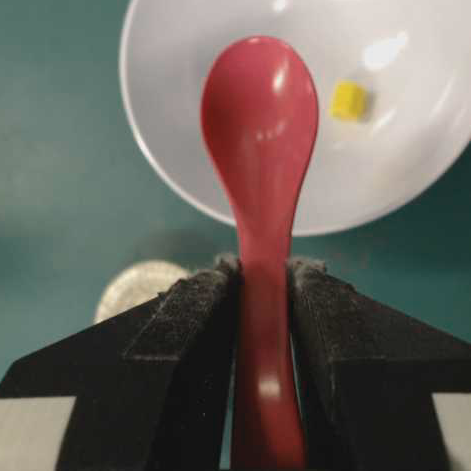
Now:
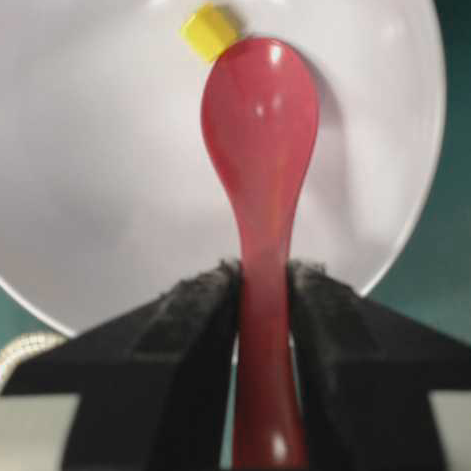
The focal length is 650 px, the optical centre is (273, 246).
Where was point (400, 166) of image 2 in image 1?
[465, 95]
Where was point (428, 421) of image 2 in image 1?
on the gripper
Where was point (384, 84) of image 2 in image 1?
[451, 56]
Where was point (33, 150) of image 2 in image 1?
[183, 105]
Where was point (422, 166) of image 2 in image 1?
out of view
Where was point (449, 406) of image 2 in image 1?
on the gripper
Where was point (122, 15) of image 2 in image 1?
[261, 31]
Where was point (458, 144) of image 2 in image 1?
out of view
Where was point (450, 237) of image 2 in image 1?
out of view
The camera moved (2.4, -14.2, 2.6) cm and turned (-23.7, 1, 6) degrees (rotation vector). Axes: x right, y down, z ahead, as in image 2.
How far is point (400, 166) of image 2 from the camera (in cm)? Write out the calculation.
Match in image 1: (465, 95)
Lens distortion: small
With the camera's turn undone = (465, 95) rotated by (23.7, -1, -6) degrees = (457, -263)
Disparity in y = -263 - 166 = -429 px
Pixels from centre = -263 - 246 = -509 px
Depth = (focal length * move down - pixels from centre * move ahead) / disparity = (650 * (-14.2) - (-509) * 2.6) / (-429) = (-9230 - (-1323.4)) / (-429) = -7906.6 / (-429) = 18.4 cm
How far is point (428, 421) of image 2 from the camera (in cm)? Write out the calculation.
Match in image 1: it moves with the camera, so can't triangulate
Depth: about 7.5 cm
